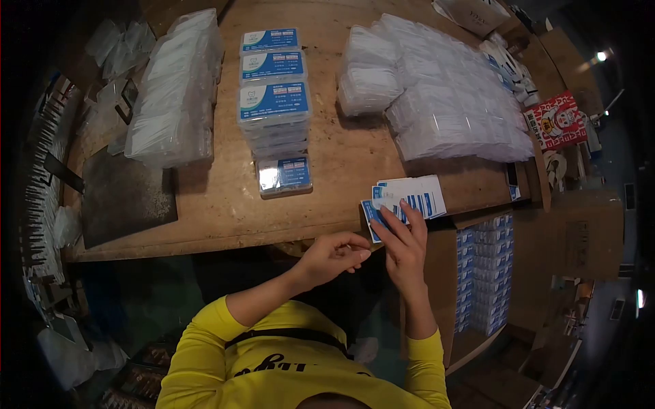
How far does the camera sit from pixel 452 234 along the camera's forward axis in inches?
21.53

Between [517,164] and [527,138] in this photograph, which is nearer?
[527,138]

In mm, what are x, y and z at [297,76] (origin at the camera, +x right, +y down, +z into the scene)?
(-42, -158, 197)

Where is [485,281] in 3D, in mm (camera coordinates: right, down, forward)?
(635, 276, 682)

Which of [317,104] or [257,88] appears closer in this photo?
[257,88]

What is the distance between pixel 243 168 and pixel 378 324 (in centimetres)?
108.5

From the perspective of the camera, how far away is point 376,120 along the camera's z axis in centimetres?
36.4

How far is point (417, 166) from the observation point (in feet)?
1.256

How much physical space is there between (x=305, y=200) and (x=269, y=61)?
0.207m

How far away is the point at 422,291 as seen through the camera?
0.912 ft

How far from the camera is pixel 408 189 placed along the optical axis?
1.181ft

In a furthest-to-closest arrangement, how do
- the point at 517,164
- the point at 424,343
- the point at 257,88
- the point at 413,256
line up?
the point at 517,164 > the point at 424,343 > the point at 413,256 > the point at 257,88

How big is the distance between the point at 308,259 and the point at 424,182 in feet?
0.858

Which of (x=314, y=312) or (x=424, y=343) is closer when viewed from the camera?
(x=424, y=343)

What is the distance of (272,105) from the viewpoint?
18.5 cm

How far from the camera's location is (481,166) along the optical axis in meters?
0.448

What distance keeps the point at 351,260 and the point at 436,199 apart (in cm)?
23.1

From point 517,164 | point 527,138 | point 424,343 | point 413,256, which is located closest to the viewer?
point 413,256

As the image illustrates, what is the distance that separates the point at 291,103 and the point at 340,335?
43.0cm

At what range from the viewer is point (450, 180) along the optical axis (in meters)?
0.409

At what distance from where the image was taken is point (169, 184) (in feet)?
0.847

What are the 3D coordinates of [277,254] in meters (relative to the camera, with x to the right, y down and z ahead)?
(-0.147, 0.100, 0.522)

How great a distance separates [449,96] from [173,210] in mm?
480
